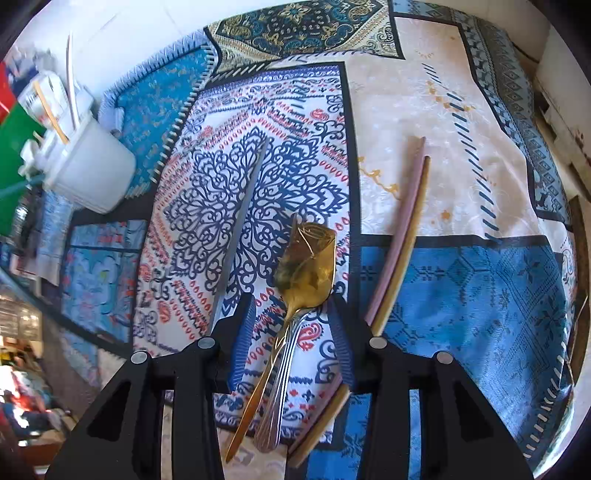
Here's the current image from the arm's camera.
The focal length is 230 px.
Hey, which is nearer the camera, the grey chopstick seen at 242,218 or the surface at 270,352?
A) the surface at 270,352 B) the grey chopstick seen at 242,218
A) the surface at 270,352
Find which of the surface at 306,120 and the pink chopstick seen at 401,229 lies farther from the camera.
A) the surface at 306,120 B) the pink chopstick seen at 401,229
A) the surface at 306,120
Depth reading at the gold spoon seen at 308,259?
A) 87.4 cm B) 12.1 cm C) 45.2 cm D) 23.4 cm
B) 12.1 cm
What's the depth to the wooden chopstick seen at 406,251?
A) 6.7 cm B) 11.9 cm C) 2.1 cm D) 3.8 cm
B) 11.9 cm
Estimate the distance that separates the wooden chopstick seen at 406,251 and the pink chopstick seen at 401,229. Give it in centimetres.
1.4 cm
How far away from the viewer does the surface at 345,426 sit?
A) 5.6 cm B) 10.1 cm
B) 10.1 cm
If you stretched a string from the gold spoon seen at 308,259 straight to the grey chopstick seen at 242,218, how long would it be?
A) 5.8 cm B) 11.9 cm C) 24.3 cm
A) 5.8 cm
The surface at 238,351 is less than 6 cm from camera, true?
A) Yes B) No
B) No
